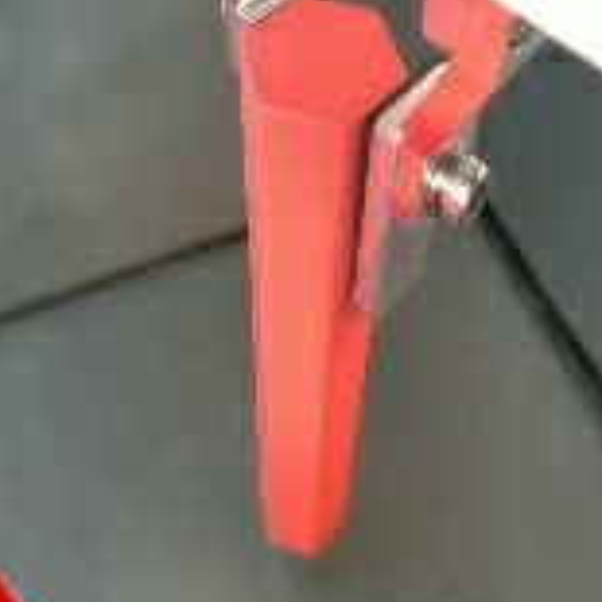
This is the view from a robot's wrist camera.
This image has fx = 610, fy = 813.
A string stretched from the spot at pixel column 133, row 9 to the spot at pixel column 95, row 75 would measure 3.4 cm.
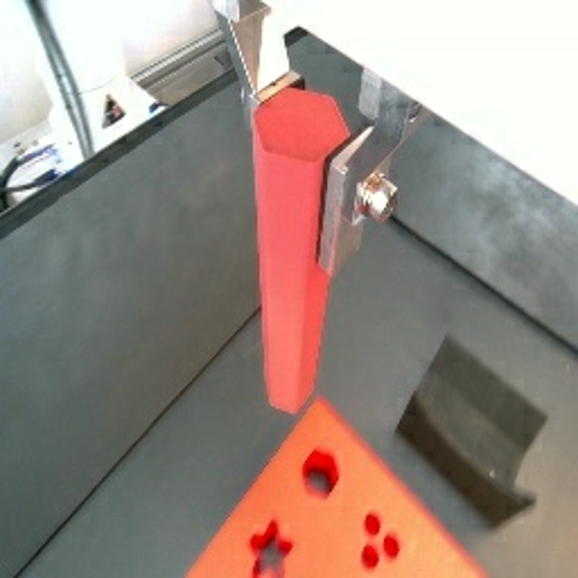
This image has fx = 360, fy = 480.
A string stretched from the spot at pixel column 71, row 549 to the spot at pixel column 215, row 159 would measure 35.9 cm.
